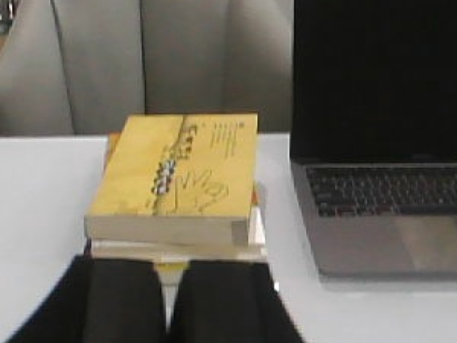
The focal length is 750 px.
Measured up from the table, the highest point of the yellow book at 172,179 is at 7.0 cm.
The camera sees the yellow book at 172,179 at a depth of 69.8 cm.
